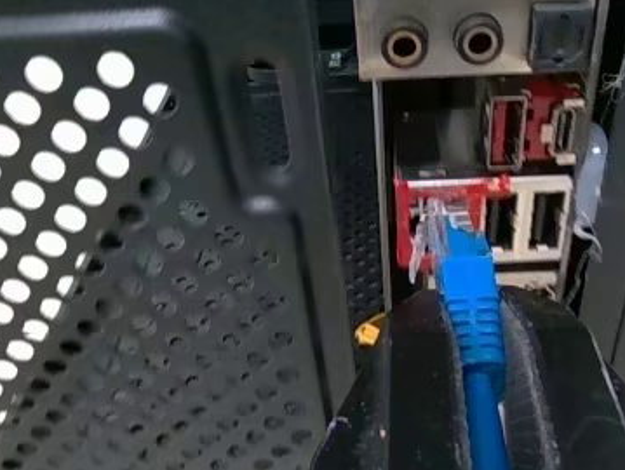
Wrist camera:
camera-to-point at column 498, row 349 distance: 8 cm
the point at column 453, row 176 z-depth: 12 cm
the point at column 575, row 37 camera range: 10 cm
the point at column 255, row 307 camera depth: 13 cm
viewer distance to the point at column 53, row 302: 13 cm
